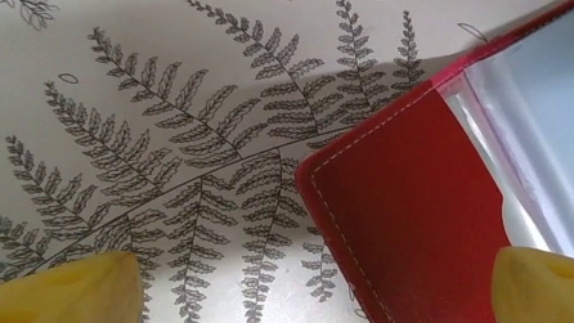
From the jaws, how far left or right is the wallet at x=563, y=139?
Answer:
8.6 cm to the right.
